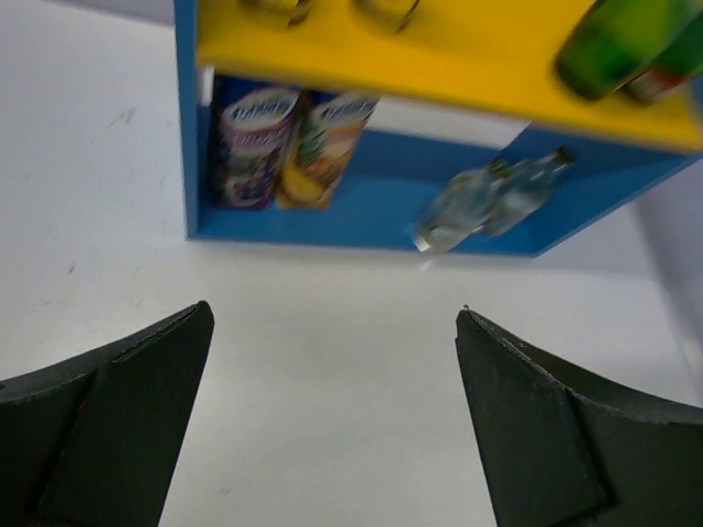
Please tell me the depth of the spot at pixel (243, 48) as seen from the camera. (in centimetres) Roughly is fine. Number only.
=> 29
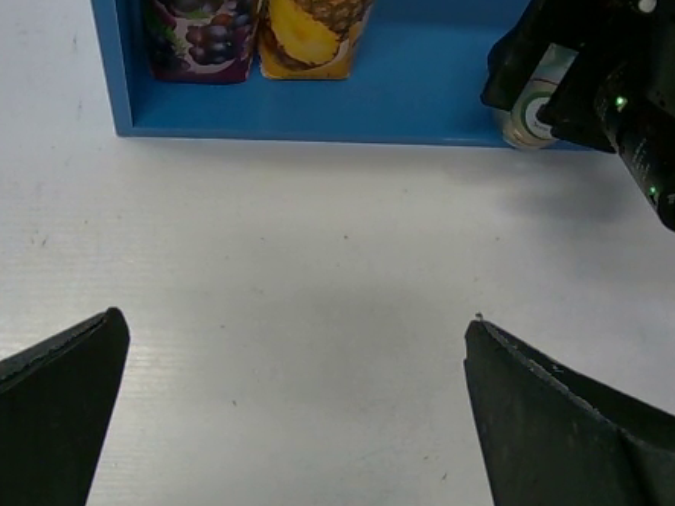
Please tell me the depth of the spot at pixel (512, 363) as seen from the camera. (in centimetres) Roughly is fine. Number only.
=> 12
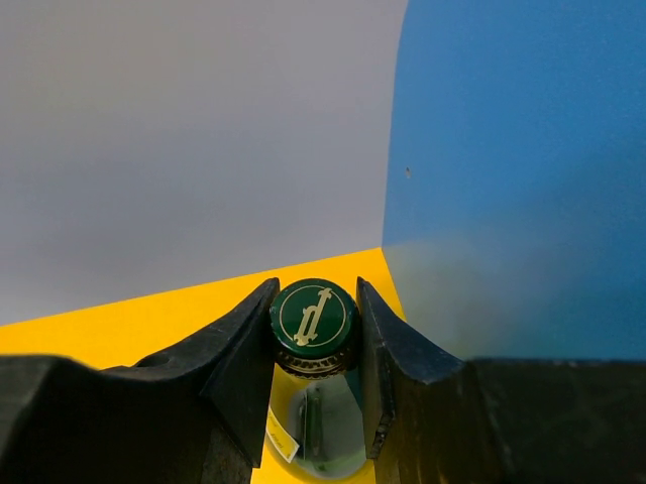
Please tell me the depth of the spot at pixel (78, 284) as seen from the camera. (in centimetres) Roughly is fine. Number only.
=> 33
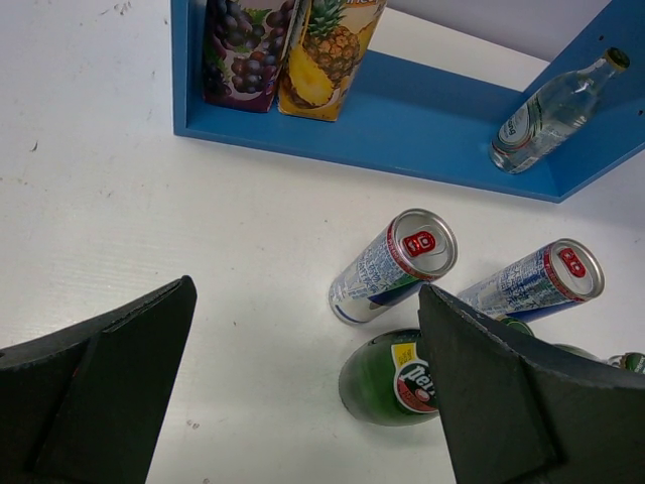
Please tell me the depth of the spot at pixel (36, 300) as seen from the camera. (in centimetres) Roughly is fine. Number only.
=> 30
